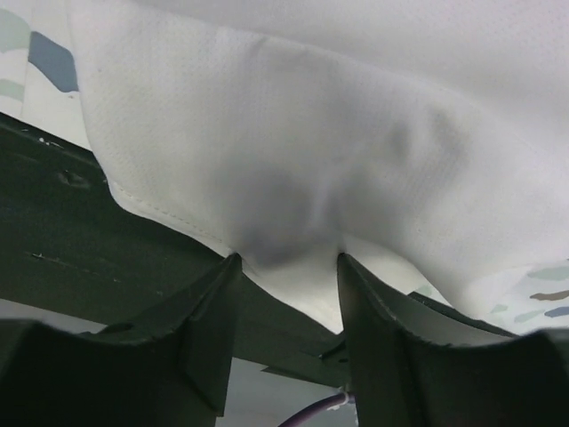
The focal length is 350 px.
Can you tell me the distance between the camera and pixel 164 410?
0.216 feet

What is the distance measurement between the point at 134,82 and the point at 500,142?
0.339 ft

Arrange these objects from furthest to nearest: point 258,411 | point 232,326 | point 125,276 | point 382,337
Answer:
1. point 258,411
2. point 125,276
3. point 232,326
4. point 382,337

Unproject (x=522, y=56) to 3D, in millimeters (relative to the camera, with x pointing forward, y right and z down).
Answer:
(85, 57, -40)

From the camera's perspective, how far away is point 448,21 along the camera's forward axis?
0.260 feet

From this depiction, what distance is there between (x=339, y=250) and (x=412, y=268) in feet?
0.101

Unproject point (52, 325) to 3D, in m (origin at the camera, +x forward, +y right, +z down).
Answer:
(0.187, -0.129, 0.057)

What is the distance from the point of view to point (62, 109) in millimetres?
101

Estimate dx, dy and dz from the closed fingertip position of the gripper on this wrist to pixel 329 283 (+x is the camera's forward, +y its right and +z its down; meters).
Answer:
(0.002, 0.018, 0.010)

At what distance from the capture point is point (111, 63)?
0.281 ft

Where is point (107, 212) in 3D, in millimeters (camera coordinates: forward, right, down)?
(129, -68, -3)

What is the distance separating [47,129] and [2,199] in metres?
0.039

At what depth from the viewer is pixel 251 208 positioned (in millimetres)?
118

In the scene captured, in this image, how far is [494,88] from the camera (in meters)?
0.091

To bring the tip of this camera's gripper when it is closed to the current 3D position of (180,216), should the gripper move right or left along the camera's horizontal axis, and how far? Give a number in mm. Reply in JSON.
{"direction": "left", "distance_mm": 37}

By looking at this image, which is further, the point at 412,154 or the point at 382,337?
the point at 412,154

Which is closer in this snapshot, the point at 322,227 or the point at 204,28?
the point at 204,28

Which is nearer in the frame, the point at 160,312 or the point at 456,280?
the point at 160,312

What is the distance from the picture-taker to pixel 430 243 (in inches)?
4.76

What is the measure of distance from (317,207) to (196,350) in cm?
6.1

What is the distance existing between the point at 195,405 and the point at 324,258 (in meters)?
0.074

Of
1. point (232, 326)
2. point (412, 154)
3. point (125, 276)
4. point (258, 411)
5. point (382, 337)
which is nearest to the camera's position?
point (382, 337)

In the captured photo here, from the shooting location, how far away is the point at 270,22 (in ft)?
0.262

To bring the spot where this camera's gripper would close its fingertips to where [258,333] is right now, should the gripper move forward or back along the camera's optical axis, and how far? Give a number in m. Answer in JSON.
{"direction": "forward", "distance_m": 0.048}

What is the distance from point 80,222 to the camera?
132 millimetres

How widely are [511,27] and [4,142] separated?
144mm

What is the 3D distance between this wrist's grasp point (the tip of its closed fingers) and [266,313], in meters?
0.047
